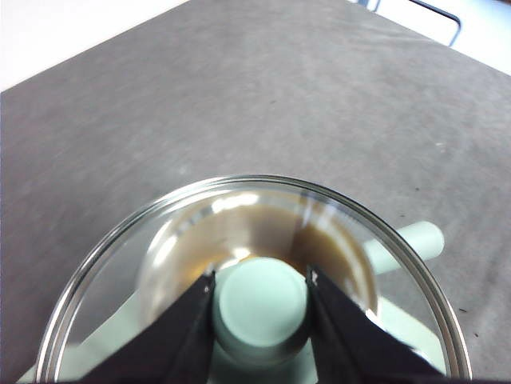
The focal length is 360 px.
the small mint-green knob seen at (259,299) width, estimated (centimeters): 2.7
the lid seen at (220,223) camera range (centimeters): 17.3
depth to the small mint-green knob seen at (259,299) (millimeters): 106
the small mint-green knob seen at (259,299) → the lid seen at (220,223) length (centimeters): 7.1
